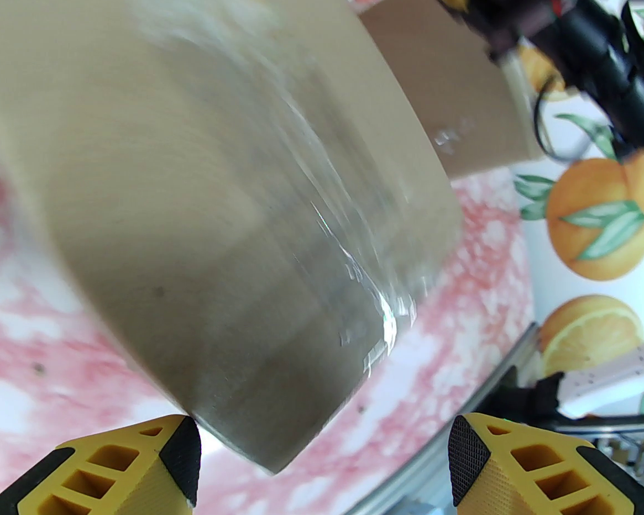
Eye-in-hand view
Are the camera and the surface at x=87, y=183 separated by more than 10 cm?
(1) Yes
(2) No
2
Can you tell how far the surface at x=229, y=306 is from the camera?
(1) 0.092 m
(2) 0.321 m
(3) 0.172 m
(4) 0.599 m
1
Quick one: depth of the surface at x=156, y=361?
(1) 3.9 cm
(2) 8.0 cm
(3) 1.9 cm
2
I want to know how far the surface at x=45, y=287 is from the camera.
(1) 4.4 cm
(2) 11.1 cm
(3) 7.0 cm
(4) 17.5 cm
4
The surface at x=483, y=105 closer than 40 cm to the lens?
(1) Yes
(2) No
1
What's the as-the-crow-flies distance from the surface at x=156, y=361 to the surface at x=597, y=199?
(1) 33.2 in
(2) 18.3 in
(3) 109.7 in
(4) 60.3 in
1
